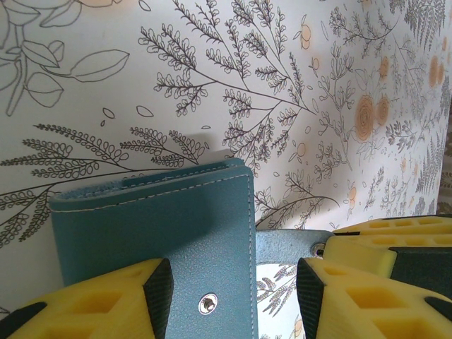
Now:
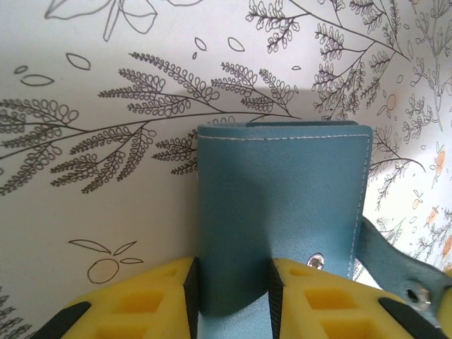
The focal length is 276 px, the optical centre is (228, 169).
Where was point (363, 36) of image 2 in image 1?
[269, 97]
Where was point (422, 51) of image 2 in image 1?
[326, 106]
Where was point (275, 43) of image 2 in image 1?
[184, 108]
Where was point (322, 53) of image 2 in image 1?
[231, 113]
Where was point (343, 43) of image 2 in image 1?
[251, 104]
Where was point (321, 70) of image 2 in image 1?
[231, 128]
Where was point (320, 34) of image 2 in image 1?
[229, 98]
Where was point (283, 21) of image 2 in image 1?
[191, 89]
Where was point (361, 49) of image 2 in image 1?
[269, 107]
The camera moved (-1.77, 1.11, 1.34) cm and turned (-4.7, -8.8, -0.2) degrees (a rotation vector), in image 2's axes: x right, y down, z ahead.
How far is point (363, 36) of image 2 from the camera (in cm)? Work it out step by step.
Match in image 1: (269, 97)
Lens distortion: small
Without the rotation = (269, 97) rotated by (4.7, 8.8, 0.2) degrees = (316, 69)
Shift in x = 316 - 363 = -47 px
Pixels from centre = 316 - 228 = 88 px
Depth = (focal length * move right - pixels from centre * move ahead) / shift = (276 * (-1.77) - 88 * 1.34) / (-47) = (-488.52 - 117.92) / (-47) = -606.44 / (-47) = 12.9 cm
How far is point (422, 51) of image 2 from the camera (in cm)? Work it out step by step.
Match in image 1: (326, 106)
Lens distortion: small
Without the rotation = (326, 106) rotated by (4.7, 8.8, 0.2) degrees = (380, 77)
Shift in x = 380 - 422 = -42 px
Pixels from centre = 380 - 228 = 152 px
Depth = (focal length * move right - pixels from centre * move ahead) / shift = (276 * (-1.77) - 152 * 1.34) / (-42) = (-488.52 - 203.68) / (-42) = -692.2 / (-42) = 16.5 cm
